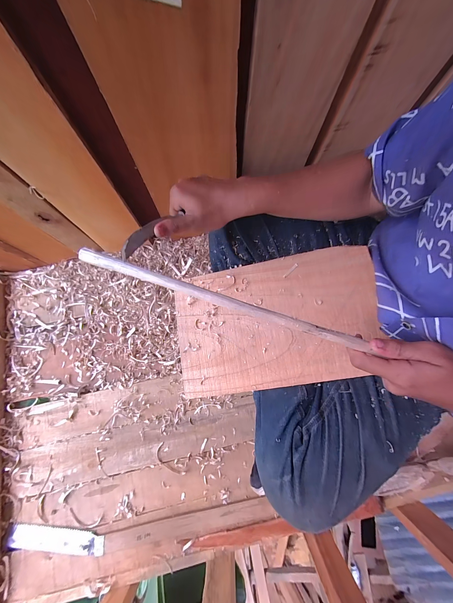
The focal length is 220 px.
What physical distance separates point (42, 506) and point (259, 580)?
149.6 cm

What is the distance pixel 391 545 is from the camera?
3.587 ft

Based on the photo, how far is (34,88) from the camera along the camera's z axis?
237mm

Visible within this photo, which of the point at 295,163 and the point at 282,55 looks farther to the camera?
the point at 295,163

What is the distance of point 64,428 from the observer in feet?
1.62

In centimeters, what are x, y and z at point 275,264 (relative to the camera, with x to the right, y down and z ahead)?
(8.2, -6.1, 37.4)

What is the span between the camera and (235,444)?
0.50 meters

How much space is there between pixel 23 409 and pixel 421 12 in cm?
90.9

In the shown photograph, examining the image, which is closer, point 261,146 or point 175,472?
point 261,146

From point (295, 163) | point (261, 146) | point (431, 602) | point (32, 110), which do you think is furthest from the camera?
point (431, 602)

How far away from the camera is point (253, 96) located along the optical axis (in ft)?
0.98

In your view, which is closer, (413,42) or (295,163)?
(413,42)

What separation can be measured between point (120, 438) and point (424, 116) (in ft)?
2.32

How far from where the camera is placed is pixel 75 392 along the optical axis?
20.05 inches

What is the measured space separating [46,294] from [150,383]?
0.34 meters

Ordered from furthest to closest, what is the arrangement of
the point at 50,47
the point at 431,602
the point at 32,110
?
the point at 431,602 > the point at 32,110 > the point at 50,47

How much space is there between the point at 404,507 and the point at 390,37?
793 mm

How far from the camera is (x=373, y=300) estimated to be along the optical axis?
0.33m

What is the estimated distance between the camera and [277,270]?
1.221 ft

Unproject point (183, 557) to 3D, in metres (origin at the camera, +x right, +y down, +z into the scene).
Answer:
(-0.085, 0.511, 0.445)

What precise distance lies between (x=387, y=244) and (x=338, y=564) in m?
0.56

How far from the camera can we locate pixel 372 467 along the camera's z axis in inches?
11.73

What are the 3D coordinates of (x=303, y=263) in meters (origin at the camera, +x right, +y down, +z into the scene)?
(0.126, -0.063, 0.365)
